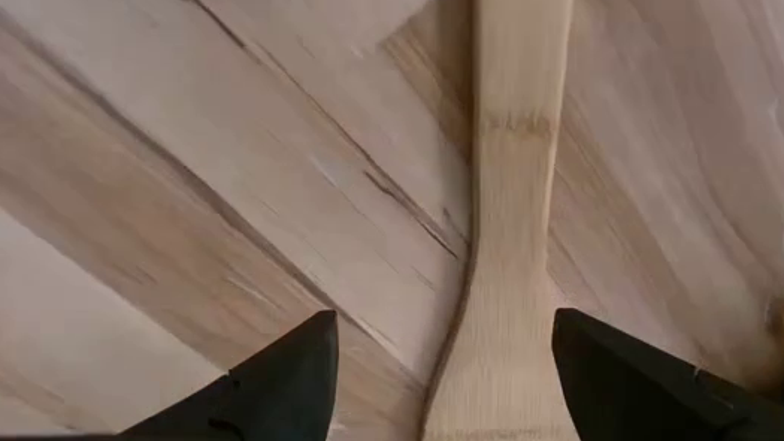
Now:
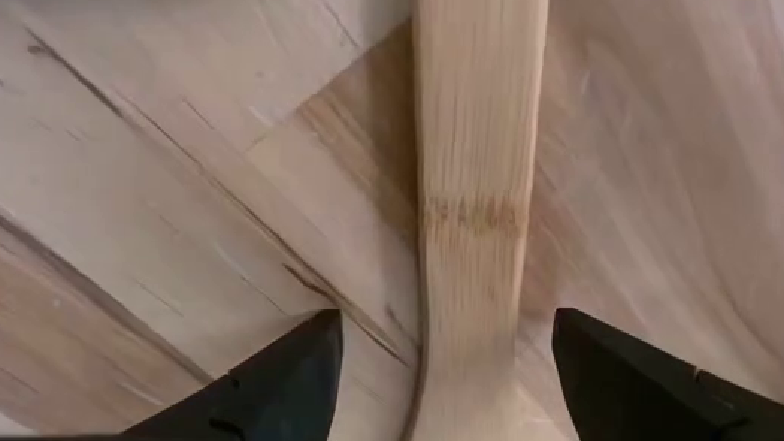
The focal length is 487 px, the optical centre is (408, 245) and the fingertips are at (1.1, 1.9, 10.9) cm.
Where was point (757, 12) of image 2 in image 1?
out of view
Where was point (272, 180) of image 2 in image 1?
[359, 100]
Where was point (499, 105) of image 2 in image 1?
[538, 37]
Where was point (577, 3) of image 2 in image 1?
out of view
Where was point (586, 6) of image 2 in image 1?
out of view
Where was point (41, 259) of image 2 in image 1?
[173, 171]
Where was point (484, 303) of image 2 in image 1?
[523, 201]
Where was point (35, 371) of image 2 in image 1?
[160, 267]
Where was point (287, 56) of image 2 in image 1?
out of view
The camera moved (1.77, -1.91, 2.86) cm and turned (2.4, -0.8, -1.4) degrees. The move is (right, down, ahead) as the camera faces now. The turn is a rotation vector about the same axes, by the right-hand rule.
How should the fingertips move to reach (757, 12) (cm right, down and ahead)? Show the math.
Same point in image 1: out of view, so can't triangulate
Estimated depth ≈ 9.4 cm
Right of the camera ≈ 6.9 cm
Down from the camera ≈ -4.6 cm
From the fingertips = (right, down, depth) − fingertips = (6.9, -4.6, 9.4) − (1.1, 1.9, 10.9) = (5.8, -6.5, -1.5) cm
Is that point where the fingertips would close? no
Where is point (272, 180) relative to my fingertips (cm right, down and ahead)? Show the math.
Same point in image 1: (359, 100)
Lens distortion: small
Without the rotation = (359, 100) rotated by (-2.4, 0.8, 1.4) degrees = (370, 121)
Disparity in x = 370 − 272 = 98 px
Pixels from centre = 370 − 408 = -38 px
Depth = (focal length × move right − pixels from centre × move ahead) ÷ disparity = (487 × 1.77 − (-38) × 2.86) ÷ 98 = (861.99 − (-108.68)) ÷ 98 = 970.67 ÷ 98 = 9.9 cm
Right of the camera = (x − centre x) × depth ÷ focal length = (272 − 408) × 9.9 ÷ 487 = -2.8 cm
Down from the camera = (y − centre y) × depth ÷ focal length = (180 − 245) × 9.9 ÷ 487 = -1.3 cm
From the fingertips = (right, down, depth) − fingertips = (-2.8, -1.3, 9.9) − (1.1, 1.9, 10.9) = (-3.9, -3.2, -1.0) cm
Is that point where the fingertips would close? no
